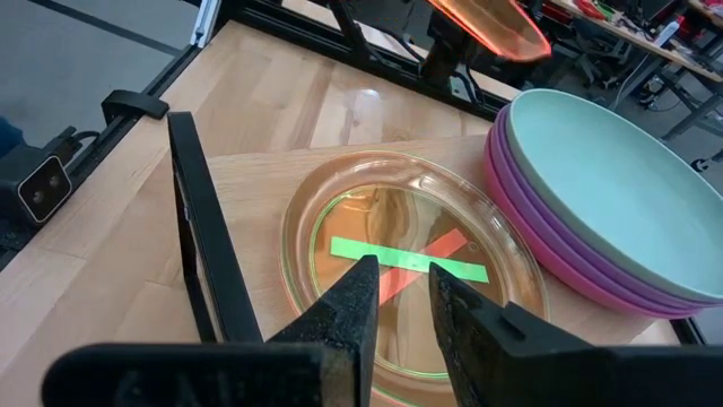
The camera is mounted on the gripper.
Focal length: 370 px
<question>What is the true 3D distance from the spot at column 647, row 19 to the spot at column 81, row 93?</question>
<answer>12.8 feet</answer>
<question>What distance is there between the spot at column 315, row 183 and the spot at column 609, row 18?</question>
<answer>11.0 feet</answer>
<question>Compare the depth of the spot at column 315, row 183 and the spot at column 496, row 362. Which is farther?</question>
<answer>The spot at column 315, row 183</answer>
